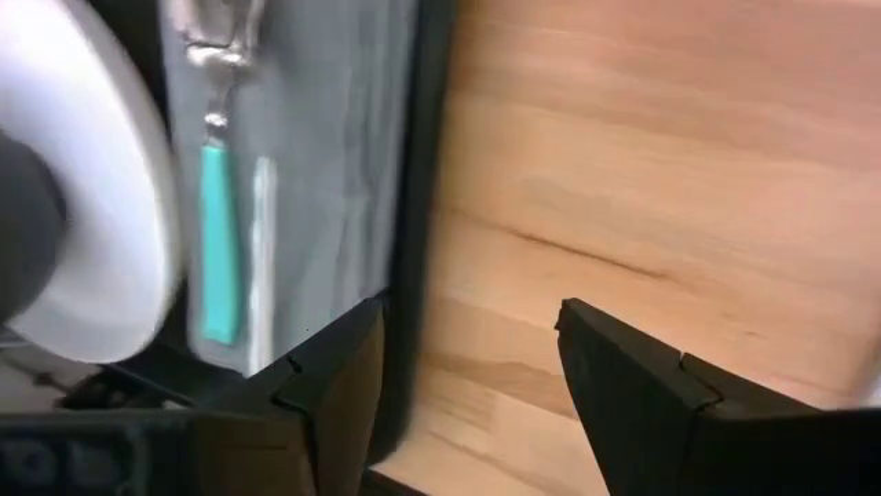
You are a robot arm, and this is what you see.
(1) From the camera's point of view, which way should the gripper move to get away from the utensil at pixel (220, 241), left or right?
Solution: Right.
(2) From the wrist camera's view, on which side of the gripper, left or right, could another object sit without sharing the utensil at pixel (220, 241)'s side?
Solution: Right.
